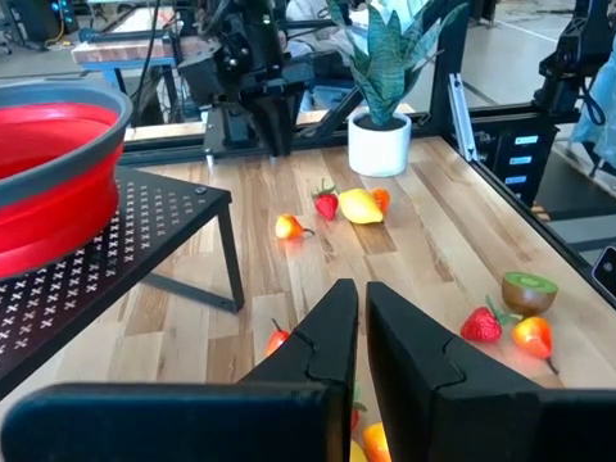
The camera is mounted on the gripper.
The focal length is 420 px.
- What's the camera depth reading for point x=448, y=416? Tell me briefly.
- 5.4 cm or so.
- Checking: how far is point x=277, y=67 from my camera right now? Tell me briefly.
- Maybe 40.1 cm.
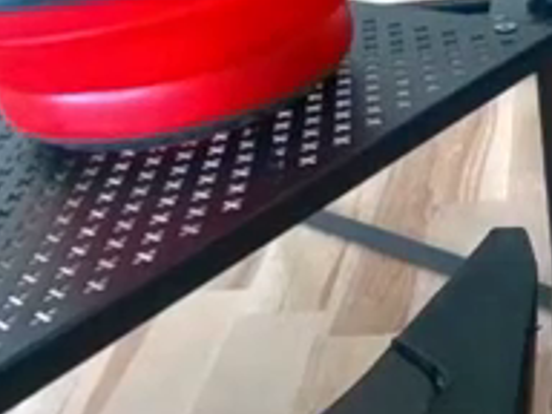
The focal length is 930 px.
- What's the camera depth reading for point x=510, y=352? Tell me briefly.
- 7.4 cm or so.
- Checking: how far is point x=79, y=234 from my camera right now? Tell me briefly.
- Maybe 30.1 cm.
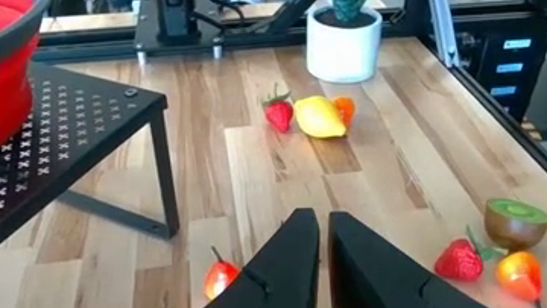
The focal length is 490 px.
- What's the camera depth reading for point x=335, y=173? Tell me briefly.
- 50.2 cm or so.
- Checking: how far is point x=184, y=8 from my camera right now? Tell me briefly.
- Maybe 69.6 cm.
